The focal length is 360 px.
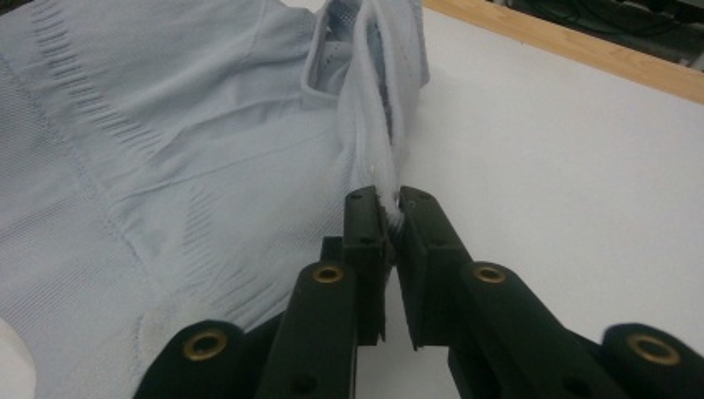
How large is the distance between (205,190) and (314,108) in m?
0.086

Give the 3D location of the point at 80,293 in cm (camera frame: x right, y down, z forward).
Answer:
(-12.3, 4.3, 16.3)

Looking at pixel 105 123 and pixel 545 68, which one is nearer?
pixel 105 123

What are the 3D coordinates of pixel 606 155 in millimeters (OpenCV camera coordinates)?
(183, -31, 256)

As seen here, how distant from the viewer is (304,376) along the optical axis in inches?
1.86

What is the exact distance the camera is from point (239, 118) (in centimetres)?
22.6

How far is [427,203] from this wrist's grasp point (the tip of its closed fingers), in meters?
0.018

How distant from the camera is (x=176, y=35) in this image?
0.233 m

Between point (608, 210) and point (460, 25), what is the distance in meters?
0.216

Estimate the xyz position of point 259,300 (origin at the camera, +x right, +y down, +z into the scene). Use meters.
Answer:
(-0.037, 0.041, 0.145)

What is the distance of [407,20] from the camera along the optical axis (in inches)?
7.10

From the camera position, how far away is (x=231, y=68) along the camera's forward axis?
0.775ft

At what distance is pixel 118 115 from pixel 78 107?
0.072 feet

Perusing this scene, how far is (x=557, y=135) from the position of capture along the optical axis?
265 mm

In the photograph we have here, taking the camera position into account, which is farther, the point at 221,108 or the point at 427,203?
the point at 221,108

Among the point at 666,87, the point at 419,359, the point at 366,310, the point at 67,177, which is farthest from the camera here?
the point at 666,87

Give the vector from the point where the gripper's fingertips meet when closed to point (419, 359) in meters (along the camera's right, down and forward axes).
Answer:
(0.024, 0.071, 0.060)

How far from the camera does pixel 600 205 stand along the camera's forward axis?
230 mm

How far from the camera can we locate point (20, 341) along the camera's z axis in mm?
152

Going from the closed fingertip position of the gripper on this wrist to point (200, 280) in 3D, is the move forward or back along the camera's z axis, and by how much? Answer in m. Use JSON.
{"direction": "forward", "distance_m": 0.051}

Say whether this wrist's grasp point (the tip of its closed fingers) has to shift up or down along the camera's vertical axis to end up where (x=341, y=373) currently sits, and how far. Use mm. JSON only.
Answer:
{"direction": "down", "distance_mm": 17}

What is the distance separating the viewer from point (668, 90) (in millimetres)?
337

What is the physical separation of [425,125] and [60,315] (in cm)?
23.5

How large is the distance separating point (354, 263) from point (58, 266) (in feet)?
0.549

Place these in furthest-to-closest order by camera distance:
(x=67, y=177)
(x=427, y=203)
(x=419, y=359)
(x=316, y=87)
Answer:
1. (x=316, y=87)
2. (x=67, y=177)
3. (x=419, y=359)
4. (x=427, y=203)

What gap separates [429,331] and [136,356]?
4.88 inches

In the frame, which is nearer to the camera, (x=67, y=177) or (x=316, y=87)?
(x=67, y=177)
